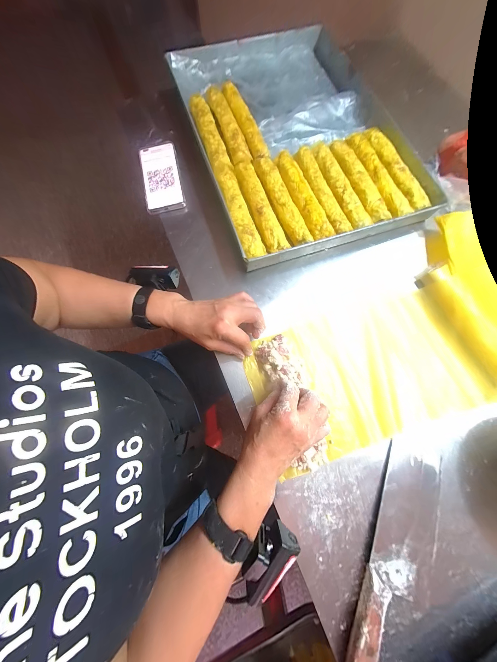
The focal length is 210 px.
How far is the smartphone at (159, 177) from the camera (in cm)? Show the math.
Edge pixels: (154, 146), (167, 210)
Physical span parallel to the image plane ~ 13.6 cm
Span in the image = sqrt((167 - 154)**2 + (210 - 146)**2) = 65 px
Distance from the camera = focal length * physical span / span in the image = 210 * 13.6 / 65 = 43.9 cm
